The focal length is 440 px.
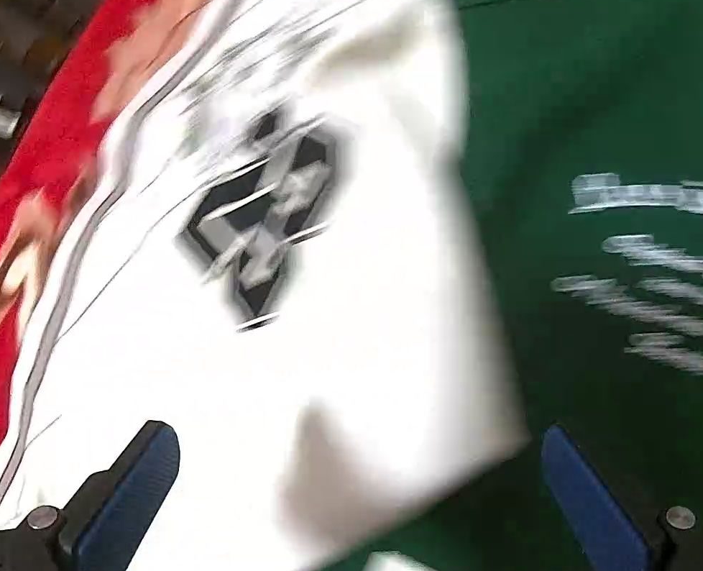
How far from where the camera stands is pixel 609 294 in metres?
0.156

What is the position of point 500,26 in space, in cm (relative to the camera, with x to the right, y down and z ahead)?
(8.5, -14.9, 21.3)

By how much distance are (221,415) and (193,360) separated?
3.5cm

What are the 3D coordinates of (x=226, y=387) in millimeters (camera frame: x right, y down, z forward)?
(-61, 50, 208)

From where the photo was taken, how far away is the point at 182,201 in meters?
0.254

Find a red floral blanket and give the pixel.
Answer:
(18, 181)

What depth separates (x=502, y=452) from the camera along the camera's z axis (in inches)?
6.12

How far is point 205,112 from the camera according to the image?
0.271 metres

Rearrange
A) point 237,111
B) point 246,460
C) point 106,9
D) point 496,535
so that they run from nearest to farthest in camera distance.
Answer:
point 496,535 → point 246,460 → point 237,111 → point 106,9

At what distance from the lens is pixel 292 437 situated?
0.189 metres

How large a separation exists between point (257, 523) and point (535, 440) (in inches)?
5.03

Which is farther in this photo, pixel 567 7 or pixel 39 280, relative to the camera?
pixel 39 280

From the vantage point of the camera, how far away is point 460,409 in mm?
168

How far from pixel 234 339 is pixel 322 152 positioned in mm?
108

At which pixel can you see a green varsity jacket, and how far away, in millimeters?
(643, 253), 153 millimeters

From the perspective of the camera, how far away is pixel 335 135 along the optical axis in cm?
22.9

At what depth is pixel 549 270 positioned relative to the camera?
169 mm

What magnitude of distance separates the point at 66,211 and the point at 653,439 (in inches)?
16.10

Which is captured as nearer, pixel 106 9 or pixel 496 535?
pixel 496 535
